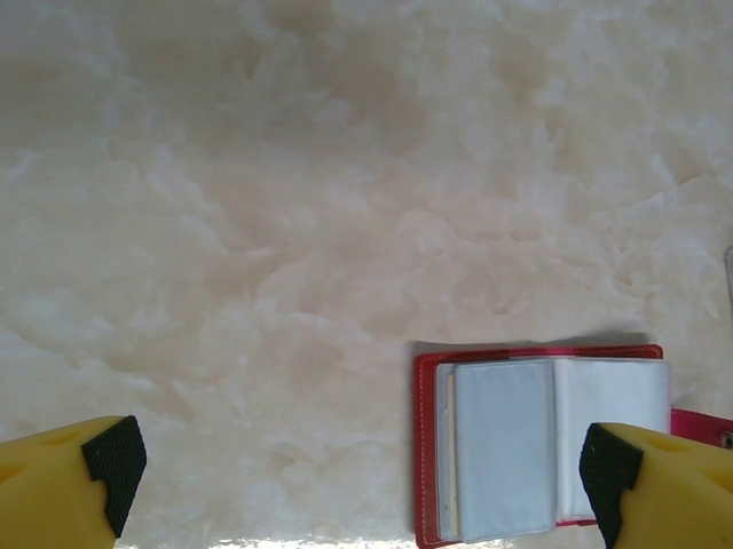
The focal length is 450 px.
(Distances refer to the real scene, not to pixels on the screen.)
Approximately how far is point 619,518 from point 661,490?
0.01 meters

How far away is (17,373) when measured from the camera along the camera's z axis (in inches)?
8.20

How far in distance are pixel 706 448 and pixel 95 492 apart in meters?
0.11

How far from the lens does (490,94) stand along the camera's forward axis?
26.2 centimetres

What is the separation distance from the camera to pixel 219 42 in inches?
9.13

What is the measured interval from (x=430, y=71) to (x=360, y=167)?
2.78 inches

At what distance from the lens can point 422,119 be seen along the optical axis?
25.3 centimetres

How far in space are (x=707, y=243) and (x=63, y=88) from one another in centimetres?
38.4

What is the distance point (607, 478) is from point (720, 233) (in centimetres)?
29.0

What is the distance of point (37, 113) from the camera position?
0.700 feet

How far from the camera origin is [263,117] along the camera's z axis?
235 millimetres

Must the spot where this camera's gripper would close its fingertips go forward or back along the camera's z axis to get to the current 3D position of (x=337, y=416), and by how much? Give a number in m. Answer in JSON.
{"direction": "forward", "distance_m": 0.144}

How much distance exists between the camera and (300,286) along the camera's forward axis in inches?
9.31

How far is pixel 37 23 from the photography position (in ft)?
0.70

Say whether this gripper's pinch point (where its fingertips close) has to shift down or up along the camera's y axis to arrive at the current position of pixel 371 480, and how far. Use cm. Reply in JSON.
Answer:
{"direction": "down", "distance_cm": 7.4}

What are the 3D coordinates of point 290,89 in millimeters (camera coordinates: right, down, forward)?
(-36, -100, 239)

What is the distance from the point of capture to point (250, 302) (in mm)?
231

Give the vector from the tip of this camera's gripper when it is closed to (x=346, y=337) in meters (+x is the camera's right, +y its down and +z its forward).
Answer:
(-0.007, -0.003, 0.147)

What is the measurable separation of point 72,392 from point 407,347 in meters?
0.17

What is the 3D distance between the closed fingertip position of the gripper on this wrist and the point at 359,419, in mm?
152

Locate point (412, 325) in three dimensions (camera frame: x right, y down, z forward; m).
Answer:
(0.030, 0.026, 0.248)

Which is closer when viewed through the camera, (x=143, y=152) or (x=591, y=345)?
(x=143, y=152)

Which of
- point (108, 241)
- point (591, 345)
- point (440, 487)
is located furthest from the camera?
point (591, 345)

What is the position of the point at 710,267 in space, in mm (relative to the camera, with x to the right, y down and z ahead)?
(229, -7, 290)

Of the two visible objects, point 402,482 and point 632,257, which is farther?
point 632,257

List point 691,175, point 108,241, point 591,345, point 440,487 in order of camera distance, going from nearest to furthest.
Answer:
point 108,241 < point 440,487 < point 591,345 < point 691,175
